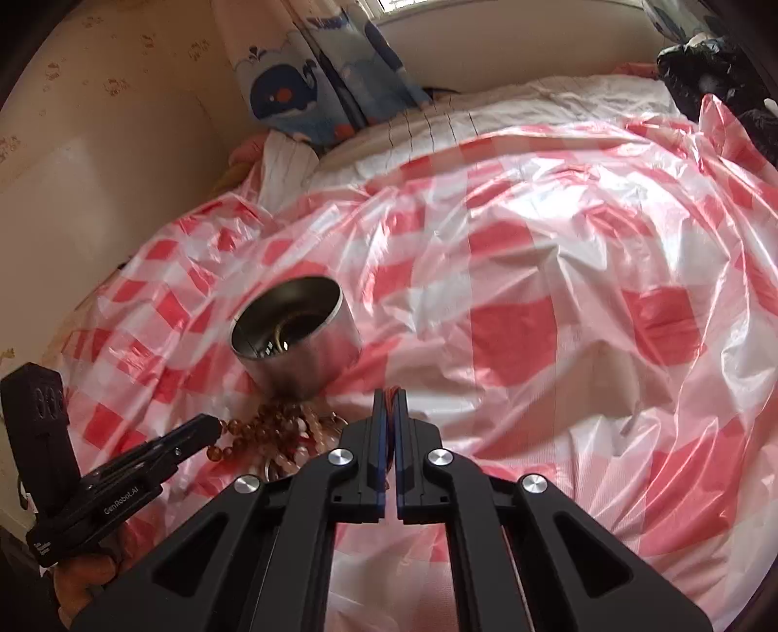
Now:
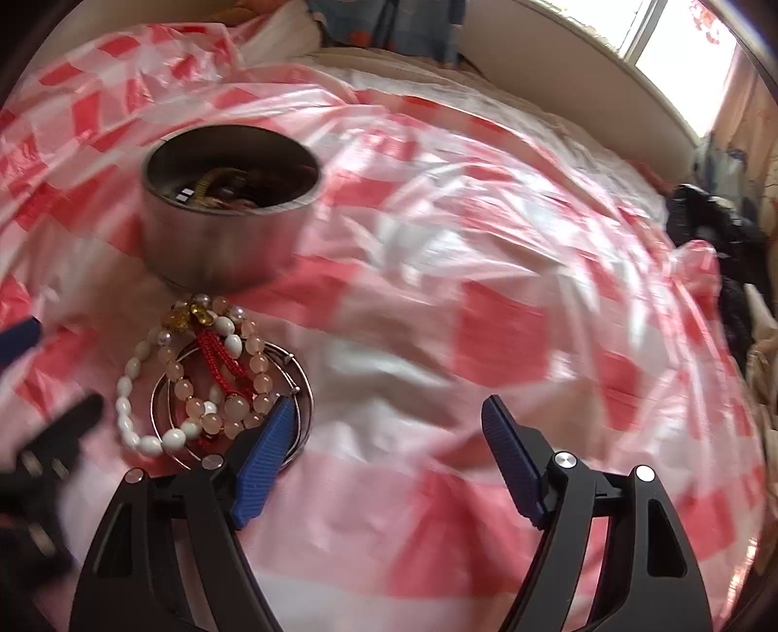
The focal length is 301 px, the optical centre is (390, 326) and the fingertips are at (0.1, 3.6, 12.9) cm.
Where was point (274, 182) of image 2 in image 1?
[324, 308]
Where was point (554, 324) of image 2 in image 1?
[556, 306]
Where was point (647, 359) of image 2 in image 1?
[693, 271]
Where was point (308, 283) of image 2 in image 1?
[366, 365]
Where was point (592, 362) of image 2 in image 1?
[612, 317]
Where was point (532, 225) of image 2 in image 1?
[533, 220]
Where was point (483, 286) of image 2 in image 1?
[491, 305]
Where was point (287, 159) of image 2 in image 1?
[323, 291]
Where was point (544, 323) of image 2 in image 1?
[552, 309]
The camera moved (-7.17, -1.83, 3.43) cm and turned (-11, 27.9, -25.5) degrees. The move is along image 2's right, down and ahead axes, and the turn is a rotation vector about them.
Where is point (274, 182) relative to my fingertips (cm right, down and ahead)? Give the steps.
Same point in image 1: (324, 308)
Lens distortion: too large to triangulate
Depth ≈ 15.3 cm
Right of the camera ≈ -6.8 cm
Down from the camera ≈ -8.5 cm
From the fingertips = (right, down, depth) - fingertips = (-6.8, -8.5, 15.3) - (0.1, 3.6, 12.9) = (-6.9, -12.1, 2.4) cm
Would closing now pinch that exact spot? no
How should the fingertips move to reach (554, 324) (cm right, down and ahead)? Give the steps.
Same point in image 1: (556, 306)
Lens distortion: large, but it has little effect on this depth
Without the rotation = (556, 306) rotated by (11, -27.9, 25.5) degrees = (405, 289)
Parallax in x = 405 - 554 = -149 px
Pixels from centre = 405 - 390 = 15 px
Depth = (focal length × move right - pixels from centre × move ahead) / parallax = (301 × (-7.17) - 15 × 3.43) / (-149) = (-2158.17 - 51.45) / (-149) = -2209.62 / (-149) = 14.8 cm
Right of the camera ≈ 9.0 cm
Down from the camera ≈ -0.1 cm
From the fingertips = (right, down, depth) - fingertips = (9.0, -0.1, 14.8) - (0.1, 3.6, 12.9) = (8.9, -3.7, 1.9) cm
Would closing now pinch that exact spot? no
